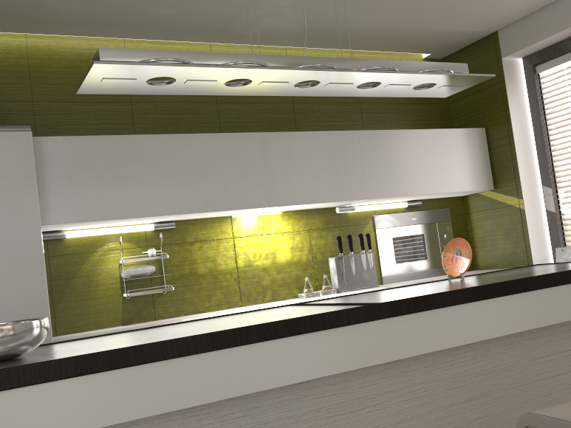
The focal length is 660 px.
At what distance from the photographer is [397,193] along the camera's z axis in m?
4.09

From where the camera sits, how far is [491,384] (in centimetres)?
260

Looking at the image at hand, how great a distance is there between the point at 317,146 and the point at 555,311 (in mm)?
1783

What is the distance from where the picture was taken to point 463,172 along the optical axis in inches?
172

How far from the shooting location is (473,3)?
378cm

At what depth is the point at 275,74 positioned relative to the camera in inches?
93.4

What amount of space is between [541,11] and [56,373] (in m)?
3.60

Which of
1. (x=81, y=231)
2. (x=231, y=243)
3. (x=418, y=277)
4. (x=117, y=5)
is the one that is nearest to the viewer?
(x=117, y=5)

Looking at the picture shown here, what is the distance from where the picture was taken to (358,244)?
14.1 ft

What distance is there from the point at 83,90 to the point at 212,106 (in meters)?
1.72

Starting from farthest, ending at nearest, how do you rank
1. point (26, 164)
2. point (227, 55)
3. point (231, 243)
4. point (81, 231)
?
point (231, 243), point (81, 231), point (26, 164), point (227, 55)

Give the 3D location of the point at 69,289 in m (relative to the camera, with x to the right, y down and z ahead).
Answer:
(-1.14, 0.40, 3.48)

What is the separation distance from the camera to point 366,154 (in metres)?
4.03

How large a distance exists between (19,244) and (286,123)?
6.07ft

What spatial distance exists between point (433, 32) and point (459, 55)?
1.80 feet

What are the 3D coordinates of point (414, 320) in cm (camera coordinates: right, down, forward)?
(44, 36, 222)

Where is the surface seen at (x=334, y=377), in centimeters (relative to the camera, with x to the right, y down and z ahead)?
(17, 57, 229)

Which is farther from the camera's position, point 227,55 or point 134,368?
point 227,55

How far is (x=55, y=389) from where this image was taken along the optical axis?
66.8 inches

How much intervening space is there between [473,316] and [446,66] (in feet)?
3.65

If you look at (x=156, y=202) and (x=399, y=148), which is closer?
(x=156, y=202)

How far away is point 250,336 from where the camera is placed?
195 centimetres

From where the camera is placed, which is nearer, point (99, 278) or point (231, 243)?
point (99, 278)
